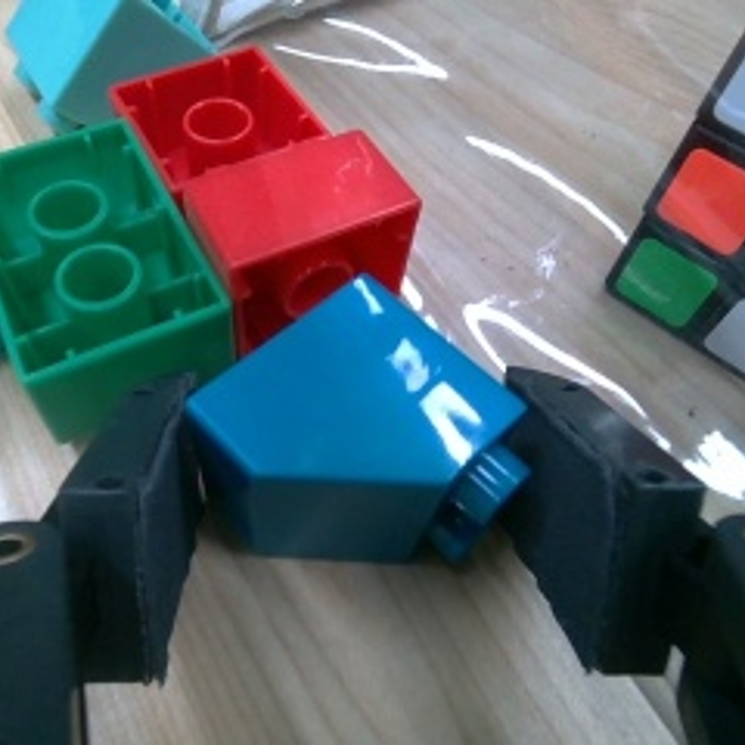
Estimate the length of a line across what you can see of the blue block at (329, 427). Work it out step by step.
Physical size ≈ 3.7 cm
Edge pixels: (245, 357), (472, 545)
Size in the image = sqrt((472 - 245)^2 + (545 - 357)^2) = 295 px
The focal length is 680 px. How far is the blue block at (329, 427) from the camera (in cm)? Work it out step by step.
Distance from the camera = focal length * physical size / size in the image = 680 * 3.7 / 295 = 8.5 cm
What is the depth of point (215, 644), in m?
0.097
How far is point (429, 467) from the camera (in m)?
0.075
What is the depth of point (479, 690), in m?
0.095
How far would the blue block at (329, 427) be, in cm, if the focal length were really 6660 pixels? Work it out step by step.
Distance from the camera = focal length * physical size / size in the image = 6660 * 3.7 / 295 = 83.5 cm
